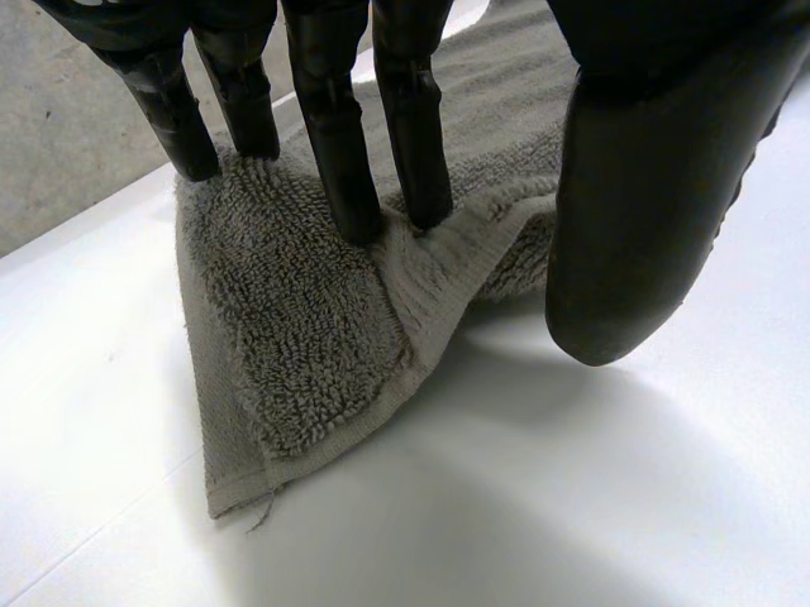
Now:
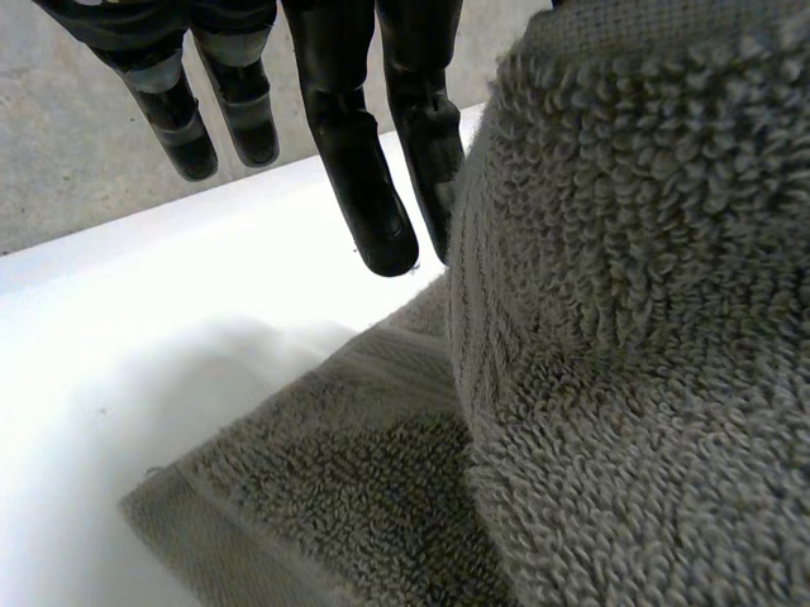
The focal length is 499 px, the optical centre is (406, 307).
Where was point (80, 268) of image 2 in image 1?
[150, 202]
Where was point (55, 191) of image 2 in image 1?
[118, 146]
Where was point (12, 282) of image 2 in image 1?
[105, 220]
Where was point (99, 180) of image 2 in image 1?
[148, 131]
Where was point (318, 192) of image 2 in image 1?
hidden
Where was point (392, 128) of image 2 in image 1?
hidden
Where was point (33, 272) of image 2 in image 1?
[118, 211]
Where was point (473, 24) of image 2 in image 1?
out of view
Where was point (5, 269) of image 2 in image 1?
[99, 213]
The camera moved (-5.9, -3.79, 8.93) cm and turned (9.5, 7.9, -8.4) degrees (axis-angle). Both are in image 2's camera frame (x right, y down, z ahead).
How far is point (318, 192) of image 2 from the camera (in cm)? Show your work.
In image 1: hidden, so can't triangulate
Depth by eye ≈ 50.9 cm
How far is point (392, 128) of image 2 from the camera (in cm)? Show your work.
In image 1: hidden, so can't triangulate
Depth by eye ≈ 71.3 cm
